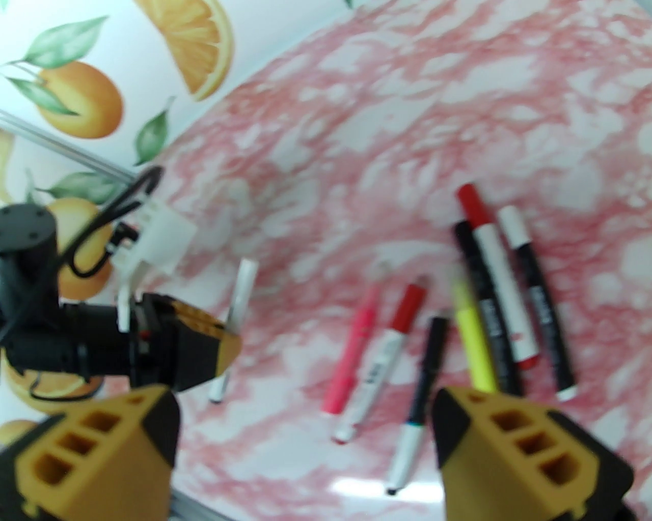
Which way should a wrist camera swing, left or right, to re-center its view from the pink pen at pixel (x=343, y=384) to the black-labelled white marker pen at pixel (x=512, y=225)?
Right
If things can only be pushed leftward in the camera's view, which of the yellow pen at pixel (x=467, y=317) or the pink pen at pixel (x=343, y=384) should be pushed to widen the gap between them?
The pink pen
Which of the pink pen at pixel (x=343, y=384) or the black-labelled white marker pen at pixel (x=512, y=225) leaves more empty space between itself and the bottom of the image?
The black-labelled white marker pen
To approach the yellow pen at pixel (x=467, y=317) from its side facing toward the gripper, should you come in from the right or left, in the camera's view?
Left
If the picture were mirrored top-to-bottom, would the yellow pen at pixel (x=467, y=317) then sit nearer the bottom edge than the black-labelled white marker pen at pixel (x=512, y=225)?
No
If y grows downward from the top of the photo, does the yellow pen at pixel (x=467, y=317) have a bigger y than the red cap at pixel (x=467, y=194)?
Yes
